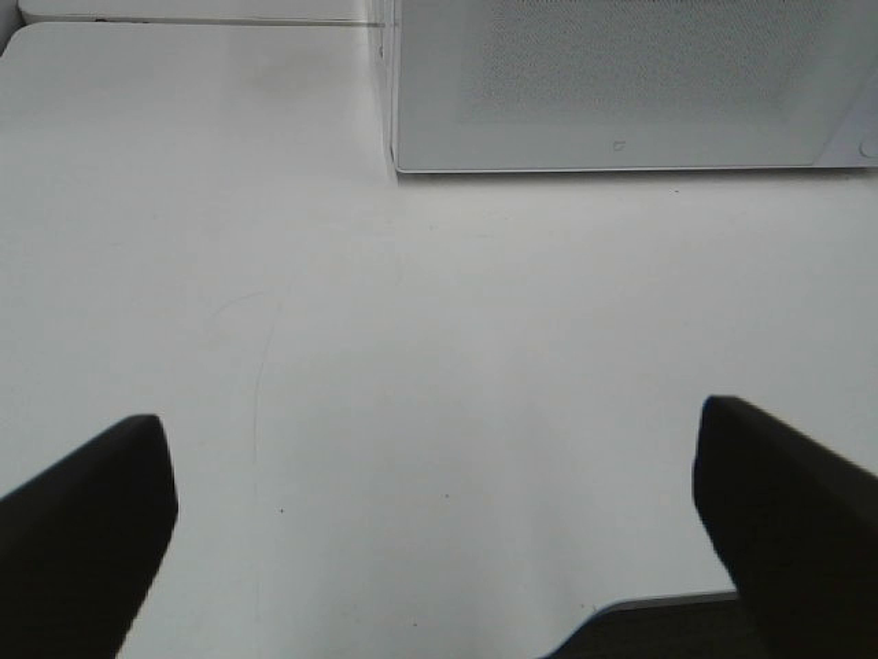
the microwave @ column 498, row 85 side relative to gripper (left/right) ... right
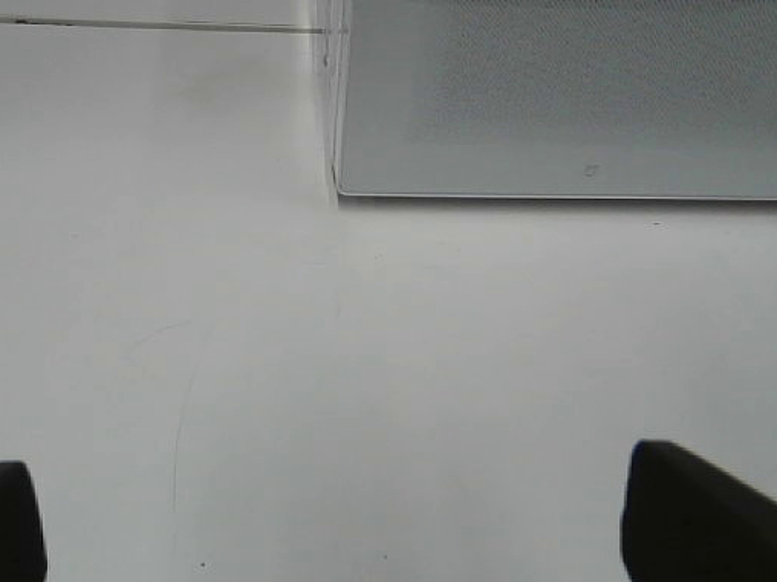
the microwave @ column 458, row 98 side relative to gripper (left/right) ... right
